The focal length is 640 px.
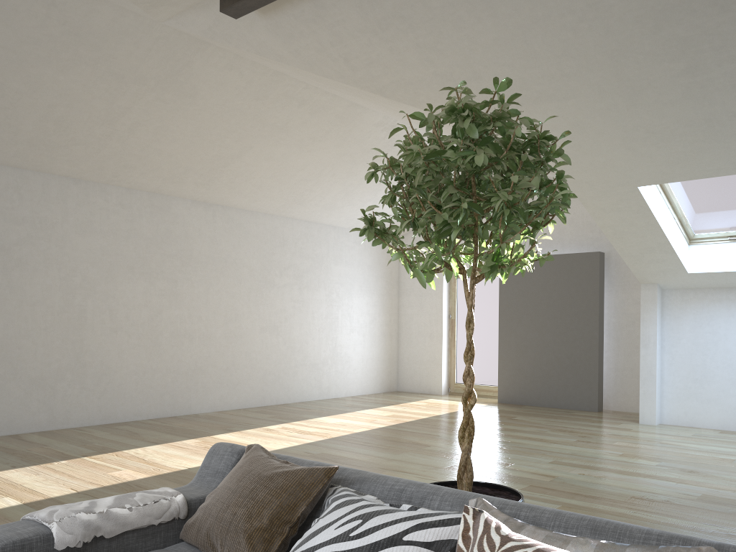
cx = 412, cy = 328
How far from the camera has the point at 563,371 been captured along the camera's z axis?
9.22 metres

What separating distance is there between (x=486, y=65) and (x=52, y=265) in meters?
5.07

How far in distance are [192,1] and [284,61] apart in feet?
2.74

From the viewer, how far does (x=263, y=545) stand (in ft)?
6.25

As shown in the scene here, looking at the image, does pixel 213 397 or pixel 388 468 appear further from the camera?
pixel 213 397

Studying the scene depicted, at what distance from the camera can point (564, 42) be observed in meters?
4.49

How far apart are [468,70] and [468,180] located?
318 cm

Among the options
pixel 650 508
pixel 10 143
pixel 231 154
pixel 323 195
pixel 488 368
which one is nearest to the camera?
pixel 650 508

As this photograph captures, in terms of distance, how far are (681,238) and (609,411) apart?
2916mm

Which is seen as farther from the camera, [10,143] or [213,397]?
[213,397]

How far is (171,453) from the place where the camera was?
226 inches

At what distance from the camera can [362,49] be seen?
16.6 ft

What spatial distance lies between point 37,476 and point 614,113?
208 inches

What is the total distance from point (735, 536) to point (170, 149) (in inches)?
256

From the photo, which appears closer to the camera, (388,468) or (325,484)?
(325,484)

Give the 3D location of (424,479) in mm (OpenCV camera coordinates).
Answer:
(94, 1147, 4874)

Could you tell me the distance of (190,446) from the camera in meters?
6.07

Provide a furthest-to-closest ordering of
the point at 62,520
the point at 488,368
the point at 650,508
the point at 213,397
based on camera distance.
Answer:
the point at 488,368 → the point at 213,397 → the point at 650,508 → the point at 62,520

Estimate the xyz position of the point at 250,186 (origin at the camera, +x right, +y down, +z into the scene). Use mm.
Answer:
(-2107, -1856, 8312)

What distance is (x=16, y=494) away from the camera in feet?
14.2

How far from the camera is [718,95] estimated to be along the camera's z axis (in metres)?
4.61

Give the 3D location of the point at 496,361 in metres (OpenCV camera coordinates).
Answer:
(1.39, 0.53, 10.51)

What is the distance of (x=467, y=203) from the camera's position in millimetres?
1967
